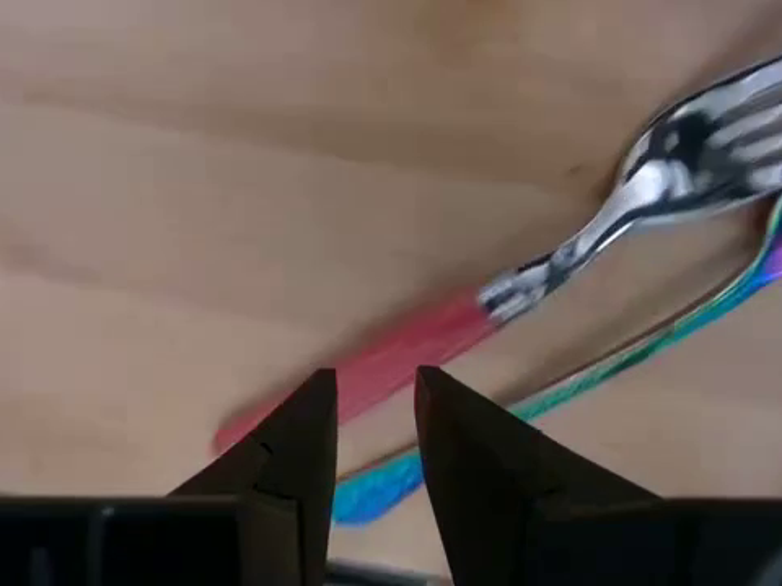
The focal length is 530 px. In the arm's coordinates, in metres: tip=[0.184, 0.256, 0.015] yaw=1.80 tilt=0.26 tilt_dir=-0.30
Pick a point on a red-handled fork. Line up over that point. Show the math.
Red-handled fork: pixel (499, 301)
Going straight down, the gripper lands at: (388, 312)
Gap right in the image ≈ 0.025 m
Gap up in the image ≈ 0.005 m
Image right, in the arm's axes = (cos(yaw), sin(yaw)) = (cos(1.80), sin(1.80)) = (-0.227, 0.974)
Image up, in the arm's axes = (-sin(yaw), cos(yaw)) = (-0.974, -0.227)
Move = gap right × image right + gap up × image up = 0.025 × (-0.227, 0.974) + 0.005 × (-0.974, -0.227) = (-0.011, 0.023) m
Goal = tip + move = (0.184, 0.256) + (-0.011, 0.023) = (0.173, 0.279) m
Distance to move = √((-0.011)² + 0.023²) = 0.025 m
Lined up before the move (within 0.02 m)? 0.025 ≥ 0.02, so no
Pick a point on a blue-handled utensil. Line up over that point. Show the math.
Blue-handled utensil: pixel (631, 352)
Going straight down, the gripper lands at: (388, 312)
Gap right in the image ≈ 0.059 m
Gap up in the image ≈ -0.007 m
Image right, in the arm's axes = (cos(yaw), sin(yaw)) = (cos(1.80), sin(1.80)) = (-0.227, 0.974)
Image up, in the arm's axes = (-sin(yaw), cos(yaw)) = (-0.974, -0.227)
Move = gap right × image right + gap up × image up = 0.059 × (-0.227, 0.974) + (-0.007) × (-0.974, -0.227) = (-0.007, 0.059) m
Goal = tip + move = (0.184, 0.256) + (-0.007, 0.059) = (0.177, 0.315) m
Distance to move = √((-0.007)² + 0.059²) = 0.059 m
Lined up before the move (within 0.02 m)? 0.059 ≥ 0.02, so no
